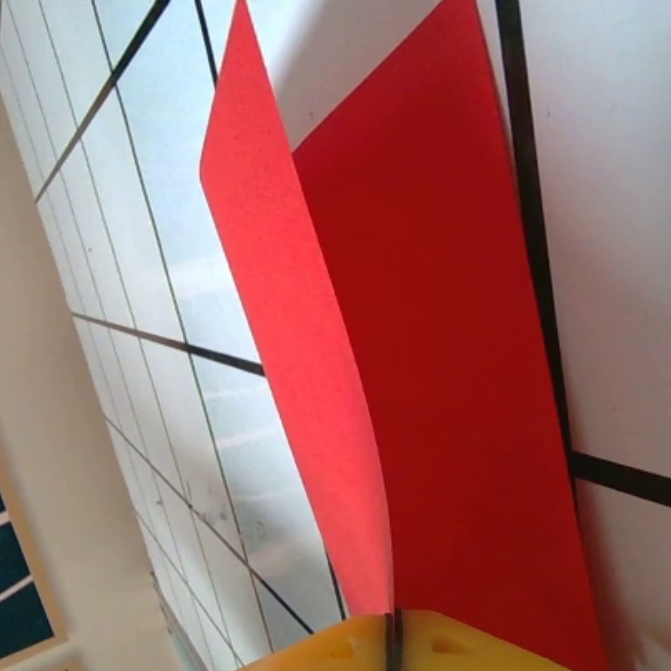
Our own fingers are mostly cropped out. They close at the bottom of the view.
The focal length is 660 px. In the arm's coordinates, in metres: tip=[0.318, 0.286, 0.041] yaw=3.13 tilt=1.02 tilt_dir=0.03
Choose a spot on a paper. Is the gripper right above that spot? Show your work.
Paper: pixel (415, 333)
Going straight down, the gripper lands at: (468, 612)
Gap right in the image ≈ -0.020 m
Gap up in the image ≈ 0.037 m
Image right, in the arm's axes = (cos(yaw), sin(yaw)) = (cos(3.13), sin(3.13)) = (-1.000, 0.012)
Image up, in the arm's axes = (-sin(yaw), cos(yaw)) = (-0.012, -1.000)
Move = gap right × image right + gap up × image up = -0.020 × (-1.000, 0.012) + 0.037 × (-0.012, -1.000) = (0.020, -0.037) m
New position = tip + move = (0.318, 0.286) + (0.020, -0.037) = (0.338, 0.249) m
Length of the move = √(0.020² + (-0.037)²) = 0.042 m
Lined up (within 0.02 m)? 0.042 ≥ 0.02, so no
